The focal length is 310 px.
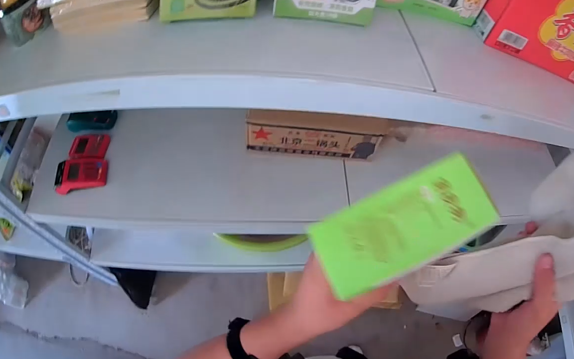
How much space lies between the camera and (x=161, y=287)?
134.0 centimetres

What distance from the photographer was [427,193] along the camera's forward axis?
0.595ft

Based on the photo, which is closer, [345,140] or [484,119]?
[484,119]

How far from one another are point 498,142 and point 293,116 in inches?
25.06

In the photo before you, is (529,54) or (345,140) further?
(345,140)

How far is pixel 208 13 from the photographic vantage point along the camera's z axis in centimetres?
35.0

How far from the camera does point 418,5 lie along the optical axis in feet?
1.39

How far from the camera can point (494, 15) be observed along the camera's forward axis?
39.6cm

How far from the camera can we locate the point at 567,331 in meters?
0.77

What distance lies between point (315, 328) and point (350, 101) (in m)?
0.26

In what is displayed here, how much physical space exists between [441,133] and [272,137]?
1.666 feet

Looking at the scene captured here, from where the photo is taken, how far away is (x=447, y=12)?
0.43 meters

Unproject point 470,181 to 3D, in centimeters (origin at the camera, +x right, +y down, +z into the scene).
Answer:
(12.0, 0.0, 17.6)

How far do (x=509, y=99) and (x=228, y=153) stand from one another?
663mm

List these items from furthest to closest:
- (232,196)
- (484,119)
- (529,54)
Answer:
1. (232,196)
2. (529,54)
3. (484,119)

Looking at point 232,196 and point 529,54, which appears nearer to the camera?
point 529,54

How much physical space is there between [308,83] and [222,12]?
6.02 inches

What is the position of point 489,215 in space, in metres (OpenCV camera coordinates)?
(0.131, 0.023, 0.167)

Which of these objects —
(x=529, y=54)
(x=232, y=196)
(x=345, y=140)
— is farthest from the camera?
(x=232, y=196)

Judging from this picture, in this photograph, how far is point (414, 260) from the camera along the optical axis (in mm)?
173

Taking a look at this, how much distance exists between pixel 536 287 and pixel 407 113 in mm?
263

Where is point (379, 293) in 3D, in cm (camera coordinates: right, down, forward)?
(8.6, 11.0, 27.0)

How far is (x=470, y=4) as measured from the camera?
409mm
